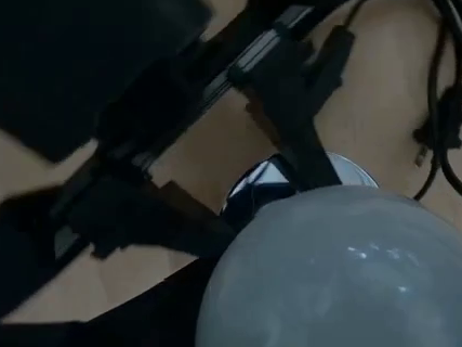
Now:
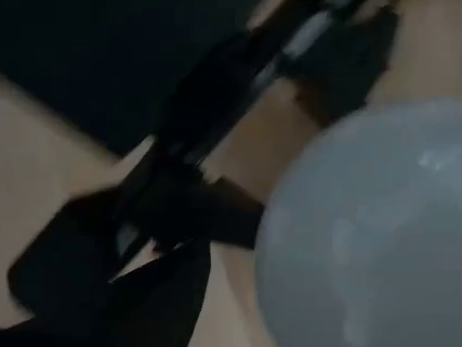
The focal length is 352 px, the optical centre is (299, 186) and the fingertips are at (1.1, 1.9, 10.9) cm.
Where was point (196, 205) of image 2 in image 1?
[140, 210]
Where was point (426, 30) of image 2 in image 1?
[379, 51]
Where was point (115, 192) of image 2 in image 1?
[56, 192]
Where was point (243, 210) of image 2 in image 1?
[189, 217]
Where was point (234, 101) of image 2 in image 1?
[182, 109]
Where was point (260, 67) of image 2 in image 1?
[211, 78]
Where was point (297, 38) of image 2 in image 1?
[248, 52]
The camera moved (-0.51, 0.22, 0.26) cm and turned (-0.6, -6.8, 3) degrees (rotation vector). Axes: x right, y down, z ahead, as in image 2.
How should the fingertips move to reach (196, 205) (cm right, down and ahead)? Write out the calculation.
Match in image 1: (140, 210)
Lens distortion: small, but there's too little parallax to triangulate reliably
Depth by eye ≈ 11.4 cm
Right of the camera = (x − centre x) × depth ÷ focal length = (196 − 299) × 11.4 ÷ 352 = -3.3 cm
Down from the camera = (y − centre y) × depth ÷ focal length = (205 − 186) × 11.4 ÷ 352 = 0.6 cm
From the fingertips = (right, down, depth) − fingertips = (-3.3, 0.6, 11.4) − (1.1, 1.9, 10.9) = (-4.4, -1.3, 0.5) cm
Would the fingertips close on that exact spot? maybe
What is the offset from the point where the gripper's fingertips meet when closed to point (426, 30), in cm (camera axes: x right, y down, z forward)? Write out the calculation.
Match in image 1: (379, 51)
Lens distortion: small
With the camera's turn undone = (379, 51) rotated by (0.6, 6.8, -3) degrees = (417, 37)
Shift in x = 417 − 426 = -9 px, too small to triangulate
Depth by eye ≈ 20.1 cm
Right of the camera = (x − centre x) × depth ÷ focal length = (426 − 299) × 20.1 ÷ 352 = 7.3 cm
Down from the camera = (y − centre y) × depth ÷ focal length = (30 − 186) × 20.1 ÷ 352 = -8.9 cm
From the fingertips = (right, down, depth) − fingertips = (7.3, -8.9, 20.1) − (1.1, 1.9, 10.9) = (6.2, -10.8, 9.2) cm
Would the fingertips close on that exact spot? no
